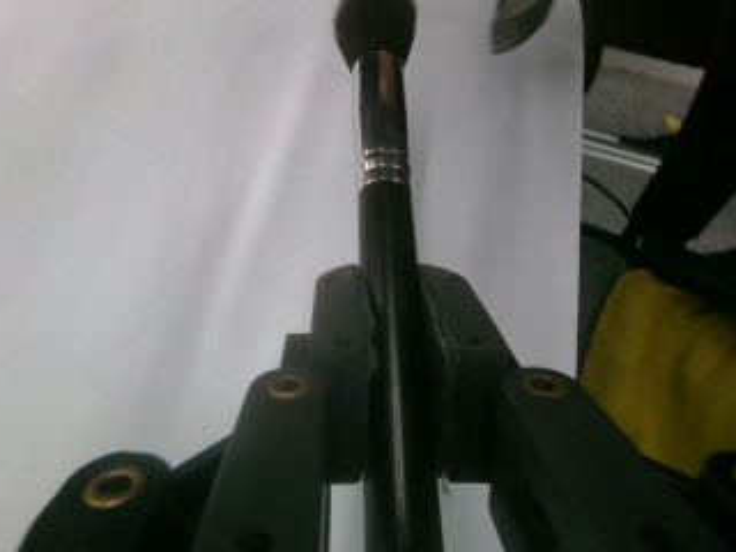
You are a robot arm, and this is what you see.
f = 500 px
How far does point (x=566, y=412) sit from point (x=304, y=293)? I need it in centimetres. A rough figure will do.
=> Roughly 14 cm in a straight line.
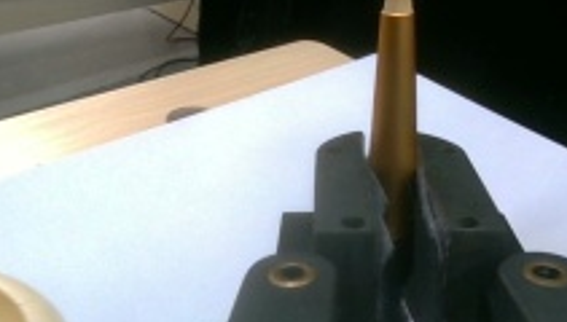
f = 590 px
How far does point (x=92, y=135) sit from point (x=501, y=14)? I need it in centimetres. A rough figure will do.
=> Roughly 91 cm in a straight line.
